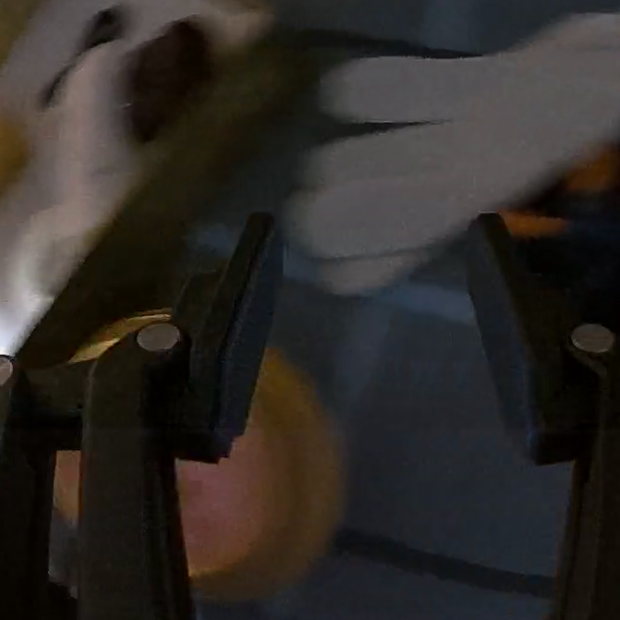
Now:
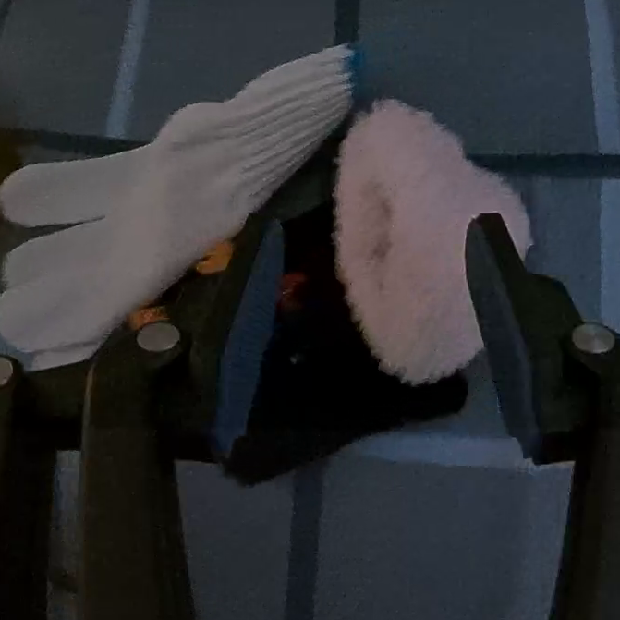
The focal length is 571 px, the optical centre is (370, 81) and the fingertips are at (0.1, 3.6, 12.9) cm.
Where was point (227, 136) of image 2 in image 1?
out of view
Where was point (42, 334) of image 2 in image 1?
[366, 237]
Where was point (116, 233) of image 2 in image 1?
[481, 134]
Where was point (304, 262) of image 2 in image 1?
out of view
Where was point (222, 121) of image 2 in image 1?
out of view
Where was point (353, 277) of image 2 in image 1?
out of view
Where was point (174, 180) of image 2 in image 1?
[565, 85]
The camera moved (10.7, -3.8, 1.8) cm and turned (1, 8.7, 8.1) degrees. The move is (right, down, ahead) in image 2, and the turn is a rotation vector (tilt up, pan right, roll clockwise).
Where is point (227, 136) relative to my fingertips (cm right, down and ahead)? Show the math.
In image 1: out of view, so can't triangulate
Estimated depth: about 18.5 cm
Right of the camera: about -4.8 cm
Down from the camera: about 1.8 cm
From the fingertips = (right, down, depth) - fingertips = (-4.8, 1.8, 18.5) - (0.1, 3.6, 12.9) = (-4.9, -1.8, 5.6) cm
Is that point where the fingertips would close? no
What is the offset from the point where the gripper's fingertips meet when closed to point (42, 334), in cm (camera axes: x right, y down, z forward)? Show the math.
In image 1: (366, 237)
Lens distortion: too large to triangulate
Estimated depth: about 18.3 cm
Right of the camera: about -13.1 cm
Down from the camera: about 10.0 cm
From the fingertips = (right, down, depth) - fingertips = (-13.1, 10.0, 18.3) - (0.1, 3.6, 12.9) = (-13.2, 6.4, 5.4) cm
Is that point where the fingertips would close? no
